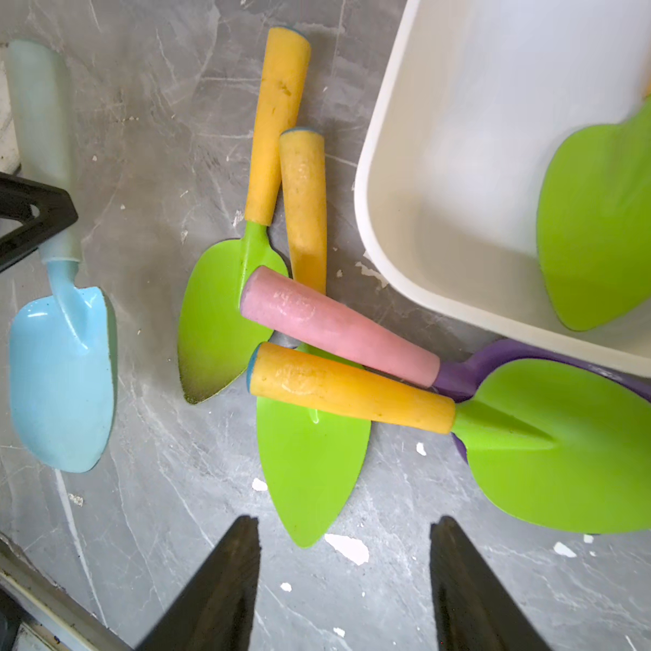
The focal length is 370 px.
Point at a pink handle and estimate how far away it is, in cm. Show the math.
Position in the image: (281, 304)
Edges: (244, 287), (435, 379)
Size in the image = √((435 - 244)² + (379 - 287)²) = 212 px
Actual size ≈ 10.2 cm
Depth = focal length · actual size / size in the image = 370 · 10.2 / 212 = 17.8 cm
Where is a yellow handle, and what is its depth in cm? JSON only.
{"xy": [285, 64], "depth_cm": 20.5}
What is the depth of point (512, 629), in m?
0.061
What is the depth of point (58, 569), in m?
0.263
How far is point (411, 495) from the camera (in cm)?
20.3
